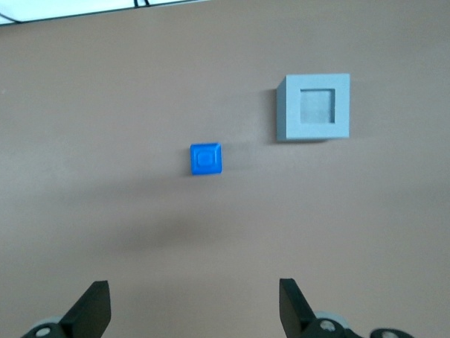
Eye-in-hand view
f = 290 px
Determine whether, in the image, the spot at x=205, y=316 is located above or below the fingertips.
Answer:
below
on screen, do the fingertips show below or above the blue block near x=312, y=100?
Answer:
below
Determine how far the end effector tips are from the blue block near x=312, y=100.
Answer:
34.5 cm
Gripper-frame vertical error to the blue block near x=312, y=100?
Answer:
up: 13.3 cm
